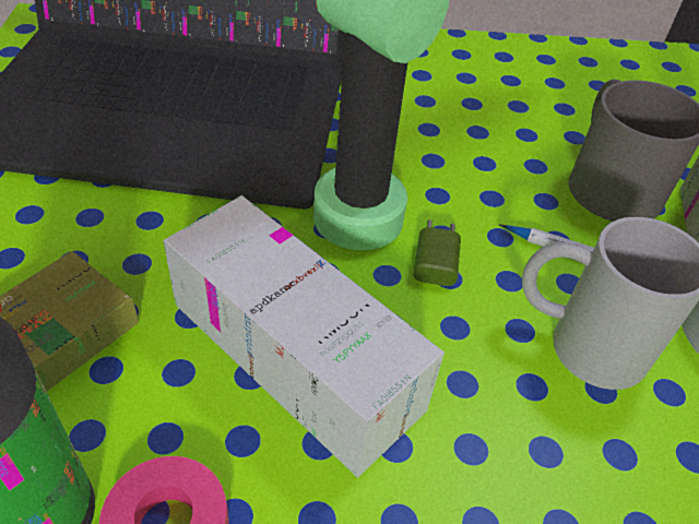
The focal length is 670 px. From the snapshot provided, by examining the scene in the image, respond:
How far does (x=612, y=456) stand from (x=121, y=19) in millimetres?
625

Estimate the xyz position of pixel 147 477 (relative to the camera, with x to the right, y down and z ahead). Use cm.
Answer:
(-11.6, 12.4, 38.7)

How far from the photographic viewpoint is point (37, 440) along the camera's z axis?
0.30 meters

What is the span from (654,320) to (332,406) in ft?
0.67

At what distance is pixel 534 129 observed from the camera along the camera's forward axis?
678 mm

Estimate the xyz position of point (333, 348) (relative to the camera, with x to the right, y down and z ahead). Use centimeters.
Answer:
(-0.9, 5.1, 39.6)

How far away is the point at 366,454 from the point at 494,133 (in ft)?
1.26

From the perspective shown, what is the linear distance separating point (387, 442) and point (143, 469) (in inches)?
5.76

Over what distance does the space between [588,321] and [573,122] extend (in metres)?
0.31

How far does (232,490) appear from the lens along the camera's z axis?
40.5 centimetres

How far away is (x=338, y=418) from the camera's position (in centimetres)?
39.1

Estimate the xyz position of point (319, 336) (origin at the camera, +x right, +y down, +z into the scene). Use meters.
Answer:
(-0.018, 0.044, 0.401)

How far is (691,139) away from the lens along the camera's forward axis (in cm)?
53.0

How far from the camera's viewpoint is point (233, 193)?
56.9cm

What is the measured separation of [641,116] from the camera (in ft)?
1.99

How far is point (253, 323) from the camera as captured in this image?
1.340 feet

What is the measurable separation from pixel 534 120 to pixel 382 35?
0.33m

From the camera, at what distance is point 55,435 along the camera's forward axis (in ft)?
1.06
